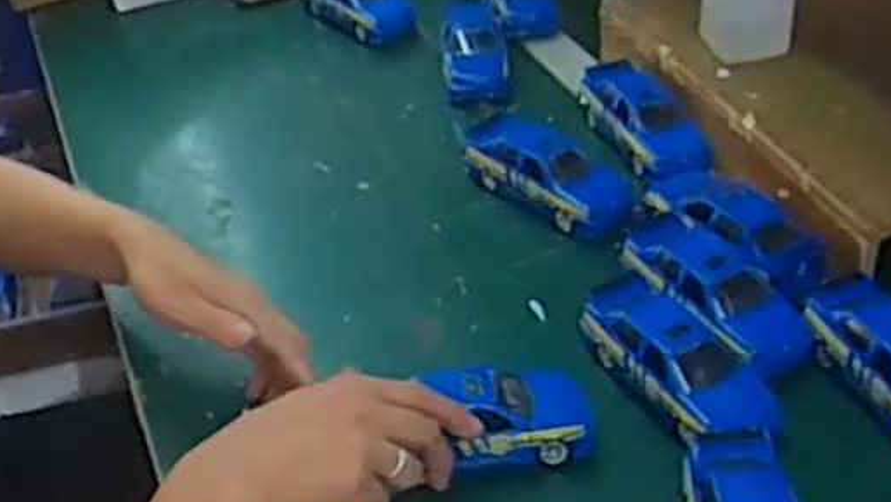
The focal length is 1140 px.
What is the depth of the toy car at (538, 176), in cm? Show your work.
Opposite edges: (468, 131), (628, 219)
Physical size ~ 13.1 cm
Size in pixels = sqrt((628 - 468)**2 + (219 - 131)**2) = 183 px
Depth = focal length * physical size / size in pixels = 1140 * 13.1 / 183 = 81.6 cm
